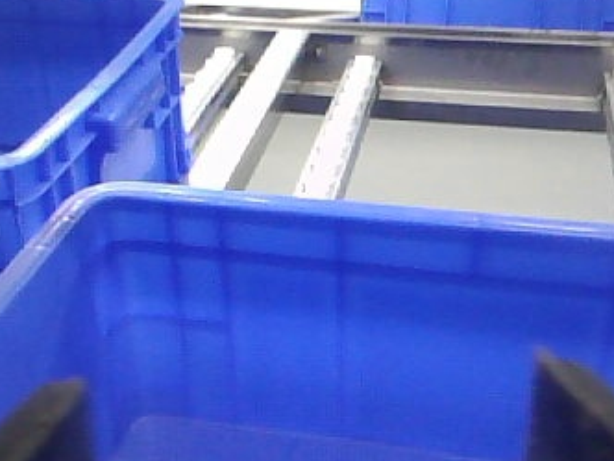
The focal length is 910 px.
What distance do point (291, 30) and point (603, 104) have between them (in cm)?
38.3

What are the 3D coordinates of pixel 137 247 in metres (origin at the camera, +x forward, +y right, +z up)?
(0.497, -0.093, -0.009)

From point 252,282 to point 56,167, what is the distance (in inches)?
6.08

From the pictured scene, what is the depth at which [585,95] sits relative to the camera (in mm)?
1090

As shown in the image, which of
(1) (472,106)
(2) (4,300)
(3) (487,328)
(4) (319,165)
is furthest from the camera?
(1) (472,106)

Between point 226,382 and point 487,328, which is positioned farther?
point 226,382

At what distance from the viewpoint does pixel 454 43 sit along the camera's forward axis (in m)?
1.095

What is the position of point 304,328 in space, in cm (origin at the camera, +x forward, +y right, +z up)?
(50.6, -0.2, -5.4)

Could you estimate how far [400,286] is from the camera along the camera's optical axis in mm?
478

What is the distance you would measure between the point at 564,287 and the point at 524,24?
1051 millimetres

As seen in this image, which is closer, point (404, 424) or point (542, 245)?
point (542, 245)

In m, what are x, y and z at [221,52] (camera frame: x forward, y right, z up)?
(1.110, -0.106, 0.219)

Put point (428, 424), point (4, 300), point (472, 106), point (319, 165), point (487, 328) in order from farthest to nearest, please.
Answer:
1. point (472, 106)
2. point (319, 165)
3. point (428, 424)
4. point (487, 328)
5. point (4, 300)

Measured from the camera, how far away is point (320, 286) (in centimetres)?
48.8

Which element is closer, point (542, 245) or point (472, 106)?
point (542, 245)

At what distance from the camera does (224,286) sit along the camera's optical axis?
501 mm

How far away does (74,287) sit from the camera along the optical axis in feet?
1.538

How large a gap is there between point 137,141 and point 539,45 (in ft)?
1.926

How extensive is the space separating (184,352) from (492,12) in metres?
1.056

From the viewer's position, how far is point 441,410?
51.7 cm

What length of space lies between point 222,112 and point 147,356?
0.562 meters

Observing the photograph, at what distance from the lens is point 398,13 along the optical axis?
1.465 metres

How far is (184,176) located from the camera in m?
0.799
